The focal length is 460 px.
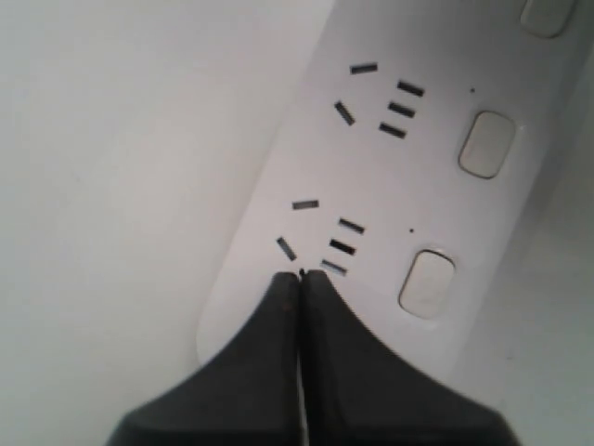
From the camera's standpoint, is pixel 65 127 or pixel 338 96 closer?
pixel 338 96

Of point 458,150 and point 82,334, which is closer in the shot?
point 458,150

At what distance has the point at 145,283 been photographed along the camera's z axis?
0.152m

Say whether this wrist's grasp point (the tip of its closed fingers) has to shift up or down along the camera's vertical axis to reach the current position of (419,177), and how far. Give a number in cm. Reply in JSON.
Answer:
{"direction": "up", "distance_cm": 3.8}

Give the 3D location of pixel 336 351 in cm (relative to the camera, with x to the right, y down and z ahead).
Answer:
(0.7, 2.5, 7.8)

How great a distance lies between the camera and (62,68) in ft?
0.511

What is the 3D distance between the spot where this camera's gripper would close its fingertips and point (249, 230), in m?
0.028

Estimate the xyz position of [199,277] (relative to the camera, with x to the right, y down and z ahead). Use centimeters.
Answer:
(-3.2, 2.5, 15.1)

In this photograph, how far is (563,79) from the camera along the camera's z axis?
0.121 metres

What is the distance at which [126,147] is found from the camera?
153mm

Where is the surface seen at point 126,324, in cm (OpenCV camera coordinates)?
(-5.6, 4.0, 15.2)

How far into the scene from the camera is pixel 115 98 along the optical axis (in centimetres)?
15.4

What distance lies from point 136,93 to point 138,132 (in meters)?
0.013

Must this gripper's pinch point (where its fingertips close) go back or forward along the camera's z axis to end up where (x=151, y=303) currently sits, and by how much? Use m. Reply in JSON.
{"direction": "forward", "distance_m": 0.032}

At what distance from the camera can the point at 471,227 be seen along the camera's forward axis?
12.1cm

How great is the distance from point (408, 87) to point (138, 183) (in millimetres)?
91

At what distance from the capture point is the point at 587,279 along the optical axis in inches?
5.62

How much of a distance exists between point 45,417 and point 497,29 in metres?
0.181

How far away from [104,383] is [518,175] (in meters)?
0.141

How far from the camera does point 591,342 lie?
0.463ft

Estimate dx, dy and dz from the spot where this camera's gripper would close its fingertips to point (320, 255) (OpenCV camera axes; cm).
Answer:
(0.5, -1.8, 0.2)

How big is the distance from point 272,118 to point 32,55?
85mm

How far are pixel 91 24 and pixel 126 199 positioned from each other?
0.197 ft

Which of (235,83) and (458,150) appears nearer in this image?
(458,150)

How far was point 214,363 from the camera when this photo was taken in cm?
7.4
